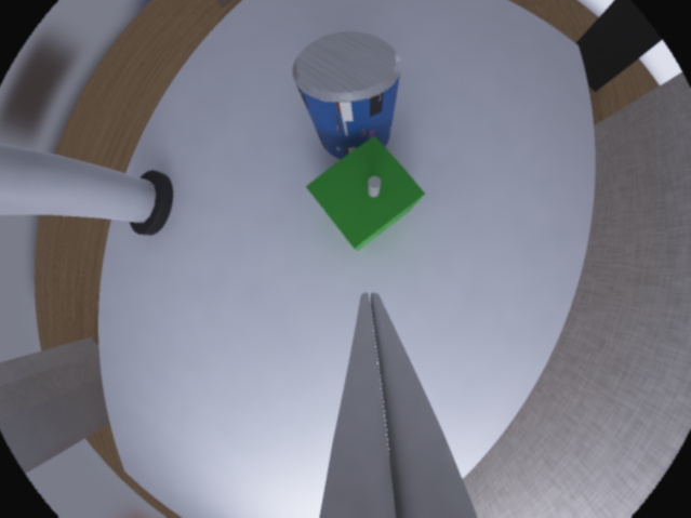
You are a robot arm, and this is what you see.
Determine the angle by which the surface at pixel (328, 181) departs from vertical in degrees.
90 deg

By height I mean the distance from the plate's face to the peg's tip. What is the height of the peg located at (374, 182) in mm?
22 mm

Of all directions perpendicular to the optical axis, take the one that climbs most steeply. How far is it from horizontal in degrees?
5 deg

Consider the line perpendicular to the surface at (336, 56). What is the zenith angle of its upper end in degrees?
0 deg

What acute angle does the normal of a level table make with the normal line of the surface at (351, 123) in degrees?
90 deg

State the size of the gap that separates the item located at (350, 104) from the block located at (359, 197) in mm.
9 mm

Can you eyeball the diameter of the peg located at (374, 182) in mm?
7 mm

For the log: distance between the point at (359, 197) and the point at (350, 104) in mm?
63 mm

